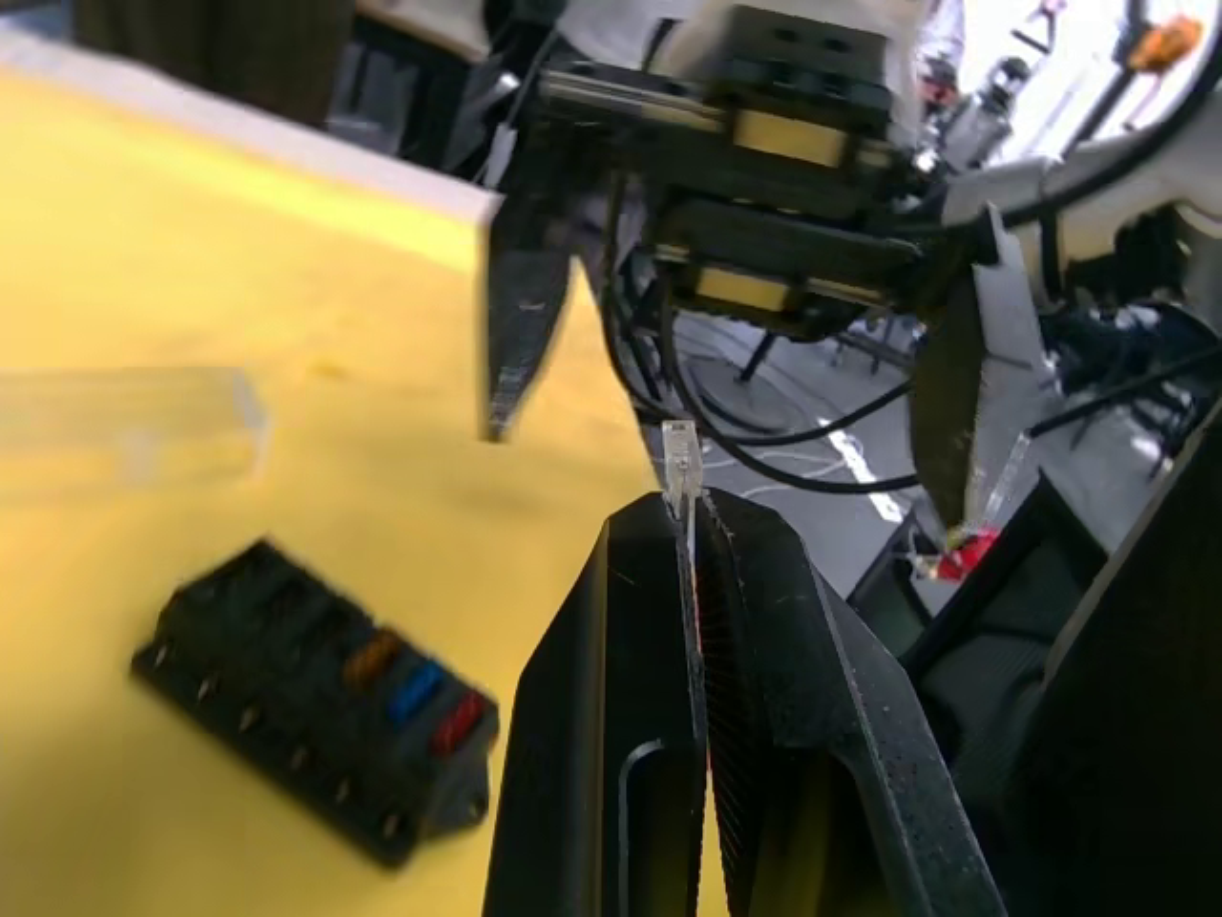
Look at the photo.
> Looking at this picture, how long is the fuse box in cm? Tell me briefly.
9.9 cm or so.
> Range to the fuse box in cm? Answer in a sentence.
It's about 18.4 cm away.
